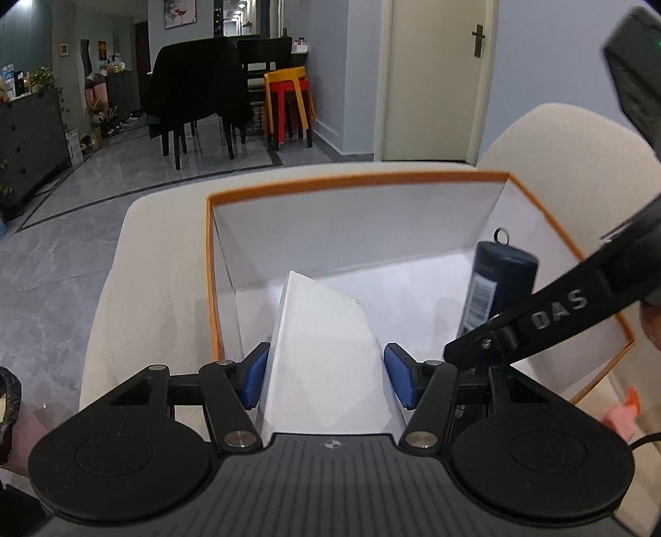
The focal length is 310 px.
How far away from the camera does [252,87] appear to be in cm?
207.6

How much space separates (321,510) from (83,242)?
5.469 feet

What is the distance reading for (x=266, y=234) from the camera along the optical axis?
24.9 centimetres

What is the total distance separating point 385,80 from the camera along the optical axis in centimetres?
148.0

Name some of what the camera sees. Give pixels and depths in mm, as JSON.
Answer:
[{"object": "cream sofa", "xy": [165, 248], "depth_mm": 316}, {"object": "flat white box", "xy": [326, 351], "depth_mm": 135}, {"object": "dark blue bottle", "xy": [495, 285], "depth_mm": 134}]

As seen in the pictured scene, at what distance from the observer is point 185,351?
0.269 meters

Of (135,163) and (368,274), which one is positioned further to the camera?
(135,163)

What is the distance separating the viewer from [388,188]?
25.1 centimetres

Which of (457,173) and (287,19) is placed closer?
(457,173)

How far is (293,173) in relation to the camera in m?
0.431

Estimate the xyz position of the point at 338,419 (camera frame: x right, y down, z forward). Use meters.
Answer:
(0.002, 0.054, 0.107)

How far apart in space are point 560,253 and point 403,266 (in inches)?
6.66

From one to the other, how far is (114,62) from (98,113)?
1.402 metres

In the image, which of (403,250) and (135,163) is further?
(135,163)

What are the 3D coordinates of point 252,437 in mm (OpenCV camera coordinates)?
(-18, 36, 61)

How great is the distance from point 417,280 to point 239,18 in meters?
4.829

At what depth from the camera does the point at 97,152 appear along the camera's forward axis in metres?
2.559

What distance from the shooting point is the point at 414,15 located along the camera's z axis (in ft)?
4.034
